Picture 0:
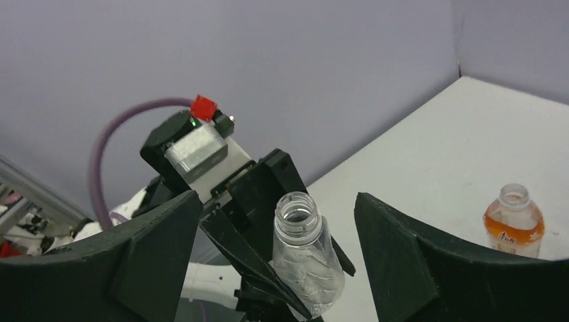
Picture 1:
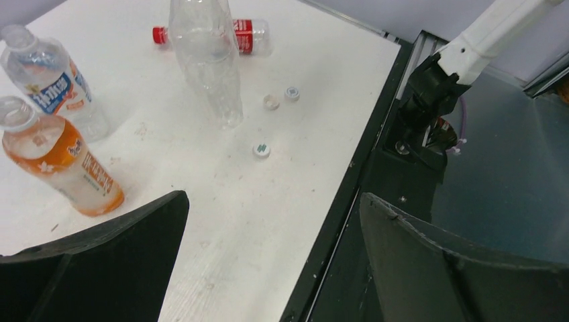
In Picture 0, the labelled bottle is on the right.
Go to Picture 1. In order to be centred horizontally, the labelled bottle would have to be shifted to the right.
